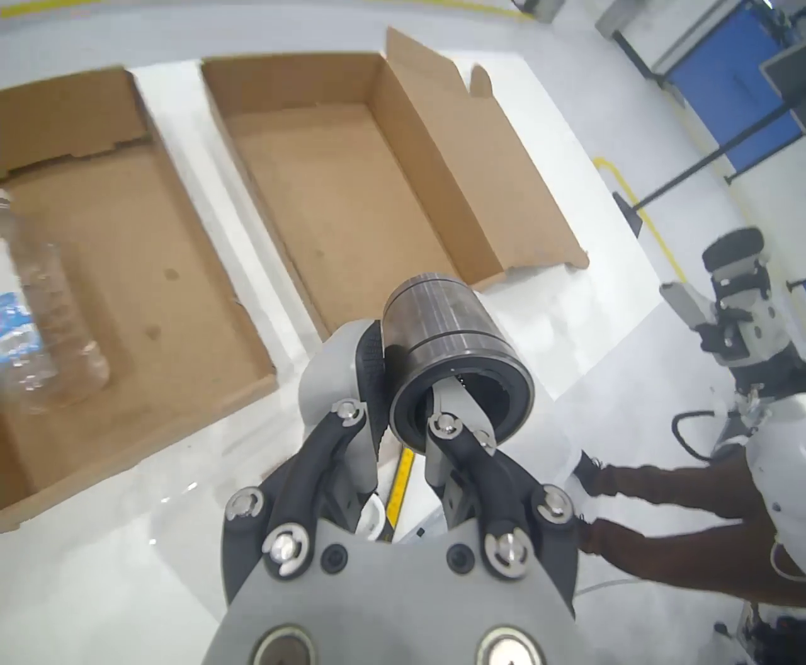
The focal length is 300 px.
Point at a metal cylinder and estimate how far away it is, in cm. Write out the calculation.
Position in the image: (437, 329)
Edges: (386, 366), (515, 354)
Size in pixels = sqrt((515 - 386)^2 + (366 - 354)^2) = 130 px
True size: about 5.1 cm
Distance = focal length * true size / size in pixels = 300 * 5.1 / 130 = 11.8 cm
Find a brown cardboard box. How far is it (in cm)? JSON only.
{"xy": [381, 174], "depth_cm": 39.1}
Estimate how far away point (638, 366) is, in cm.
159.0
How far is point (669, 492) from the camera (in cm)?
90.3
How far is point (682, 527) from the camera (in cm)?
144.0
